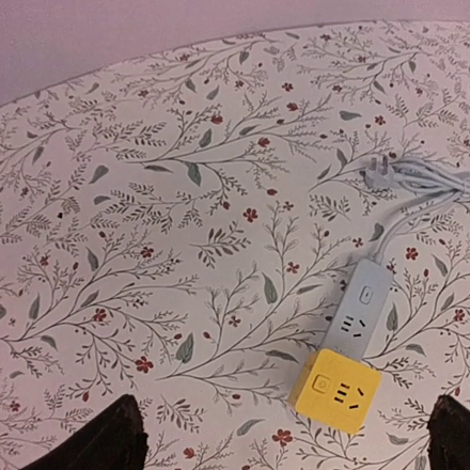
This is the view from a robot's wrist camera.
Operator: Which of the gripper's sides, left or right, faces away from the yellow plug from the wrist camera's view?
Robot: left
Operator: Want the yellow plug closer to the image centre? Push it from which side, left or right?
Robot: right
